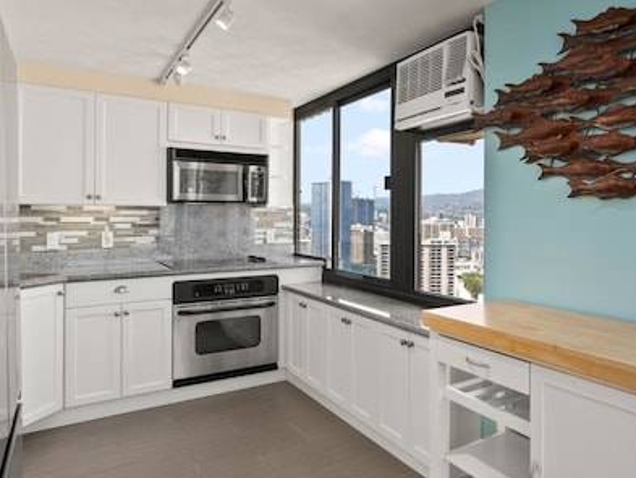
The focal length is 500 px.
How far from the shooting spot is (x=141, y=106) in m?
4.00

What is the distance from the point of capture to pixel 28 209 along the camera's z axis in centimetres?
394

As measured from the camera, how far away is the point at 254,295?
4.04 m

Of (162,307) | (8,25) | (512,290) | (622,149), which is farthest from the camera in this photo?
(162,307)

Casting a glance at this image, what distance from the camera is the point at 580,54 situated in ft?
6.47

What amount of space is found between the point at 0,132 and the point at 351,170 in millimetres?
3085

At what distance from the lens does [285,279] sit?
13.8 ft

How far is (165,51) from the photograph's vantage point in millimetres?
3343

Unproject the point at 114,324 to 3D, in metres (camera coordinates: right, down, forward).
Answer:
(-1.40, 0.59, 3.62)

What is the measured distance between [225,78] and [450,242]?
2228mm

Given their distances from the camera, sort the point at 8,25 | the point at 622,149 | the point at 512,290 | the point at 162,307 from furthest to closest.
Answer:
the point at 162,307, the point at 8,25, the point at 512,290, the point at 622,149

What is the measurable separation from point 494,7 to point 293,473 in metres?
2.68

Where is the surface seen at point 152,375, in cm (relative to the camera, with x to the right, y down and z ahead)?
(-116, 97, 374)

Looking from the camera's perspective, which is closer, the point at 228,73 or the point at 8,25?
the point at 8,25

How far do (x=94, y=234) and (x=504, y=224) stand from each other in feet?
10.6

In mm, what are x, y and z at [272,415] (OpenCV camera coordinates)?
(-299, 1220, 3555)

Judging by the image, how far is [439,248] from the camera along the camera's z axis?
312cm

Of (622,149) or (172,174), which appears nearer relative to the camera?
(622,149)

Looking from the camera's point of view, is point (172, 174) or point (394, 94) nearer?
point (394, 94)

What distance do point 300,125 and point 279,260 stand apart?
1318 millimetres

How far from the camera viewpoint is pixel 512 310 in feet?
7.08

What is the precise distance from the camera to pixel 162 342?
12.4ft

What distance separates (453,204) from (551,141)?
928mm
